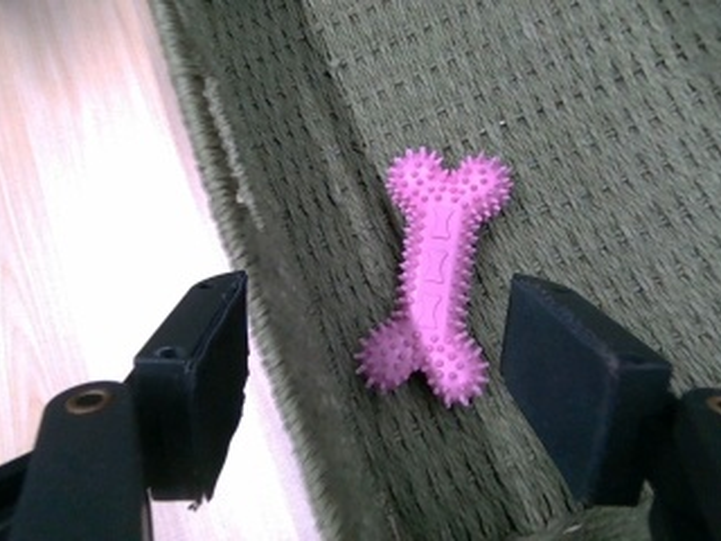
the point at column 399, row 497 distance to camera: 0.229 meters
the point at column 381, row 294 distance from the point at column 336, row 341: 0.033 meters
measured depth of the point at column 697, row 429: 0.063 meters
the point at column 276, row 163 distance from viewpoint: 0.272 meters
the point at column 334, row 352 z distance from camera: 0.246 meters
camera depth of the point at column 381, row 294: 0.251 meters
